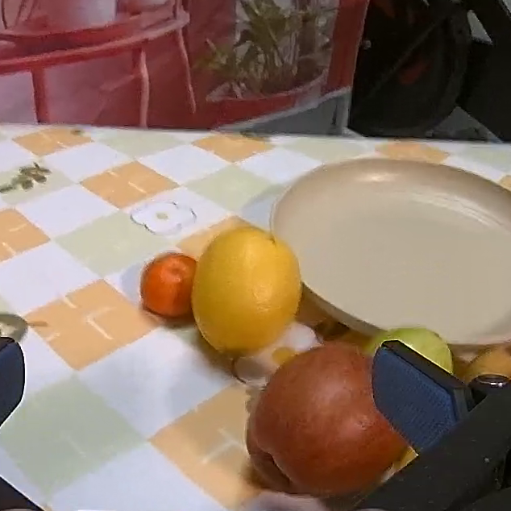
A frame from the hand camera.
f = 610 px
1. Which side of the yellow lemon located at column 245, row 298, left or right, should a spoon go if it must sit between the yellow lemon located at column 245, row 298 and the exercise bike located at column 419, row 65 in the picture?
right
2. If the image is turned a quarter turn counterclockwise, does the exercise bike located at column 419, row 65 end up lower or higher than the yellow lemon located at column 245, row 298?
higher
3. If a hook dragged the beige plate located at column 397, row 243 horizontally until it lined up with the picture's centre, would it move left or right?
left
